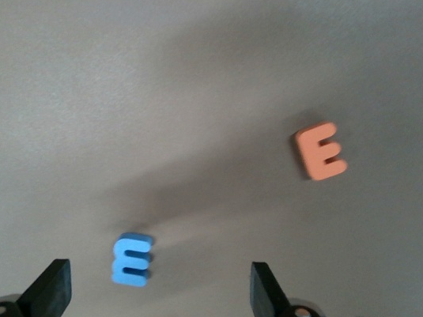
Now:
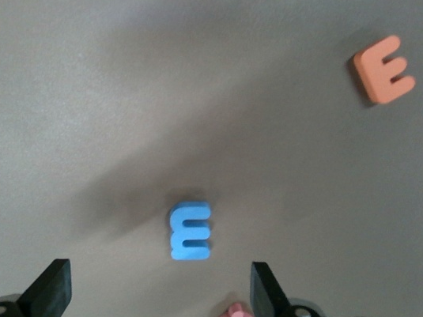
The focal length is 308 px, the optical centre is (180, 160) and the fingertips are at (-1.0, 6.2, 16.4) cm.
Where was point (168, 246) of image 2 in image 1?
[109, 269]
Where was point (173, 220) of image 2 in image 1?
[117, 248]
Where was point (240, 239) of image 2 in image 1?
[176, 274]
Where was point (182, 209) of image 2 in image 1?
[125, 240]
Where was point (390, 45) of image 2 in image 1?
[327, 130]
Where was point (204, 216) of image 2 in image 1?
[144, 250]
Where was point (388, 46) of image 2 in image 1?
[325, 131]
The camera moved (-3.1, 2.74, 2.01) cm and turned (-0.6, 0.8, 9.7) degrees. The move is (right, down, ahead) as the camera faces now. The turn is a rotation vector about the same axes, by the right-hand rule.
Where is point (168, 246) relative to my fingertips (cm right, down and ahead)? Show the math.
Match in image 1: (109, 269)
Lens distortion: small
Without the rotation = (109, 269) rotated by (0.6, -0.8, -9.7) degrees = (124, 276)
Parallax in x = 124 - 168 = -44 px
Pixels from centre = 124 - 180 = -56 px
Depth = (focal length × move right - pixels from centre × move ahead) / parallax = (308 × (-3.1) - (-56) × 2.01) / (-44) = (-954.8 - (-112.56)) / (-44) = -842.24 / (-44) = 19.1 cm
Right of the camera = (x - centre x) × depth / focal length = (168 - 180) × 19.1 / 308 = -0.7 cm
Down from the camera = (y - centre y) × depth / focal length = (246 - 160) × 19.1 / 308 = 5.3 cm
Offset = (right, down, depth) - fingertips = (-0.7, 5.3, 19.1) - (-1.0, 6.2, 16.4) = (0.3, -0.9, 2.7) cm
Would the fingertips close on that exact spot? no
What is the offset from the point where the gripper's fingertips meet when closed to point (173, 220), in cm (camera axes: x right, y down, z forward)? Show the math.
Match in image 1: (117, 248)
Lens distortion: small
Without the rotation = (117, 248) rotated by (0.6, -0.8, -9.7) degrees = (128, 254)
Parallax in x = 128 - 173 = -45 px
Pixels from centre = 128 - 180 = -52 px
Depth = (focal length × move right - pixels from centre × move ahead) / parallax = (308 × (-3.1) - (-52) × 2.01) / (-45) = (-954.8 - (-104.52)) / (-45) = -850.28 / (-45) = 18.9 cm
Right of the camera = (x - centre x) × depth / focal length = (173 - 180) × 18.9 / 308 = -0.4 cm
Down from the camera = (y - centre y) × depth / focal length = (220 - 160) × 18.9 / 308 = 3.7 cm
Offset = (right, down, depth) - fingertips = (-0.4, 3.7, 18.9) - (-1.0, 6.2, 16.4) = (0.6, -2.5, 2.5) cm
Would the fingertips close on that exact spot? no
